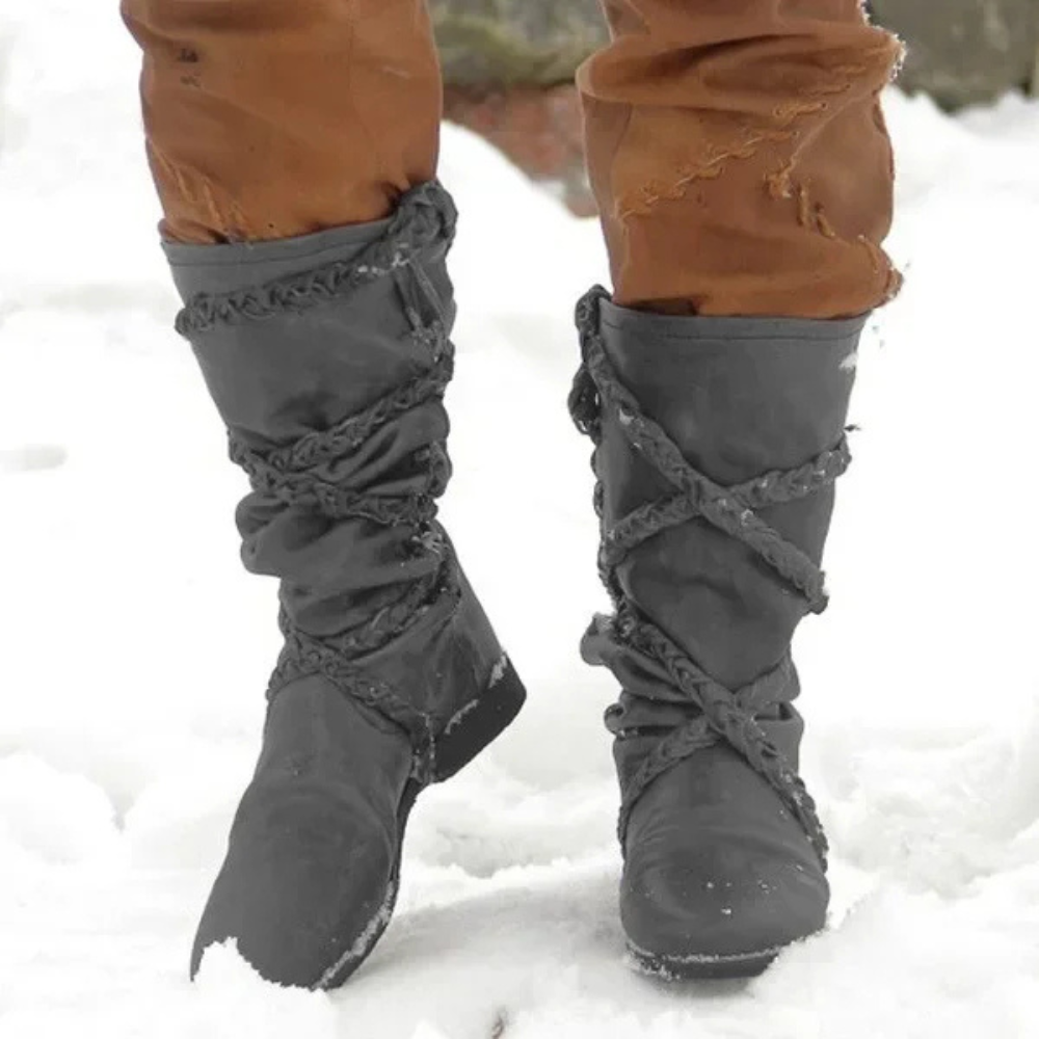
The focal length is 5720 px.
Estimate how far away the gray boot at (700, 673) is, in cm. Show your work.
Edge pixels: (718, 318), (679, 976)
True size ≈ 33.1 cm
Apparent size = √((718 - 679)² + (976 - 318)²) = 659 px
Distance from the camera = focal length · true size / apparent size = 5720 · 33.1 / 659 = 287.3 cm
